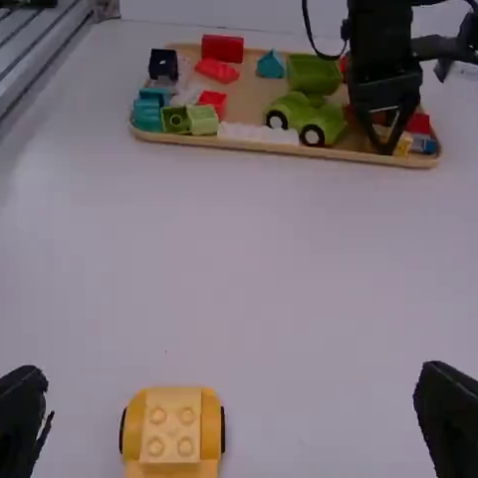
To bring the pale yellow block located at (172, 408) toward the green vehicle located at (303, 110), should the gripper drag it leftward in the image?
No.

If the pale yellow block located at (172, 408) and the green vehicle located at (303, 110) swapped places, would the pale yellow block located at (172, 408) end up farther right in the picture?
Yes.

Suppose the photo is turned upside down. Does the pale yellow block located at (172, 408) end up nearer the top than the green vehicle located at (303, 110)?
Yes.

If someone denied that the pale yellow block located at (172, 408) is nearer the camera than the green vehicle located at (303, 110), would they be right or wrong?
Wrong.

